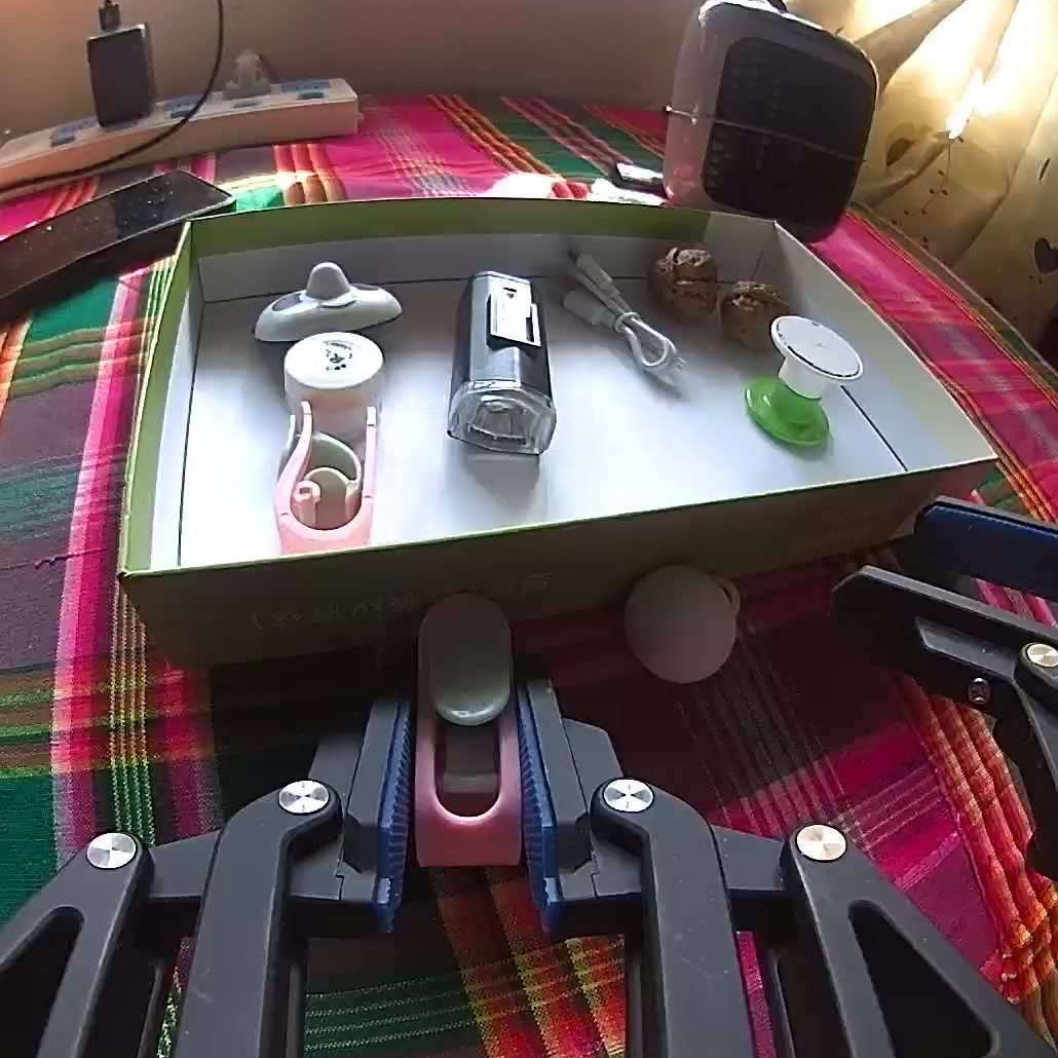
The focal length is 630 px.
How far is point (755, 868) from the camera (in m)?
0.066
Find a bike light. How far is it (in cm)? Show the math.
Position in the image: (502, 366)
Endpoints: (456, 357), (549, 371)
Apparent span = √((549 - 456)² + (371 - 357)²) = 94 px
Physical span ≈ 2.5 cm
Distance = focal length · physical span / apparent span = 630 · 2.5 / 94 = 16.8 cm
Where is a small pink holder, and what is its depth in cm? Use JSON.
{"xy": [466, 828], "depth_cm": 9.2}
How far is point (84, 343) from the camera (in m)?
0.192
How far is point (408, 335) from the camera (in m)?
0.201
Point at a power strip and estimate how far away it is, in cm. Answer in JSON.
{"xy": [275, 122], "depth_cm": 32.4}
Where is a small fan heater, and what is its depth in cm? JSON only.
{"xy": [769, 114], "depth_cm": 24.6}
